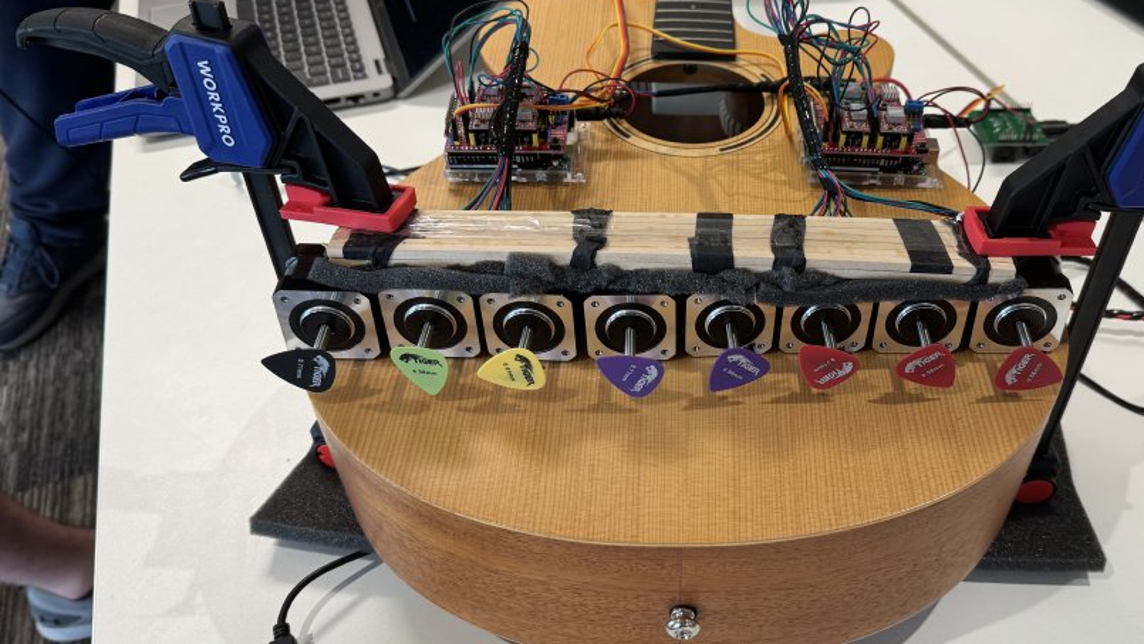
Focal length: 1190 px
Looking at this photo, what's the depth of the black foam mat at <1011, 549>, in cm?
69.2 cm, roughly.

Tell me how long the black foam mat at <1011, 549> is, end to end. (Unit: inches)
Maybe 19.2 in.

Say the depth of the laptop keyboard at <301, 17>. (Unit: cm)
Maybe 101.9 cm.

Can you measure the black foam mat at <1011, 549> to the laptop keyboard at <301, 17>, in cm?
I get 72.7 cm.

